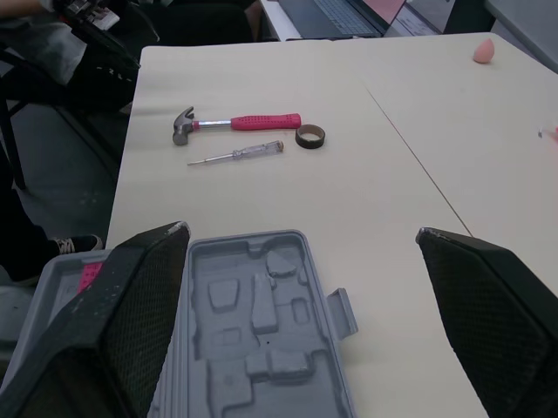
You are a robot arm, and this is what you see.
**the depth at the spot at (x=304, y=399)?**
25.4 centimeters.

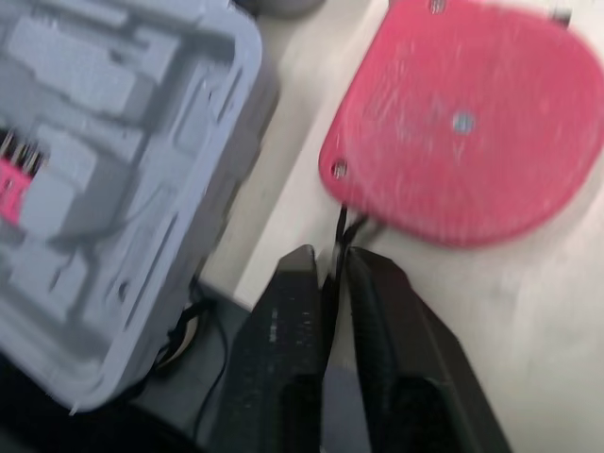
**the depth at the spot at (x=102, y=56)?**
11.4 centimeters.

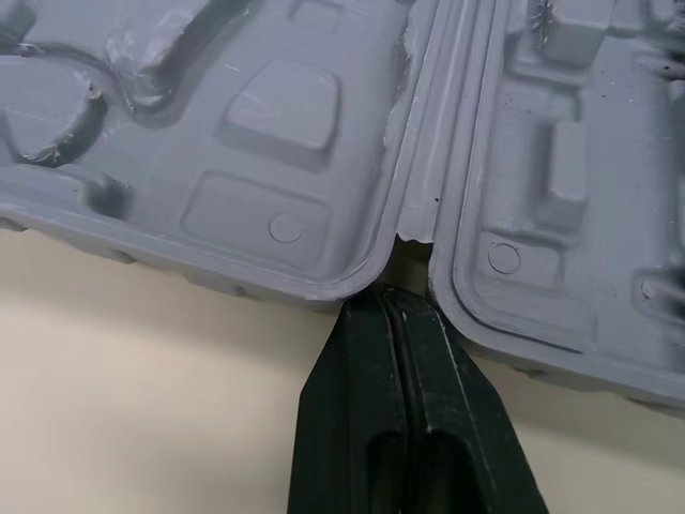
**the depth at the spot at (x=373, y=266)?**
7.9 centimeters.

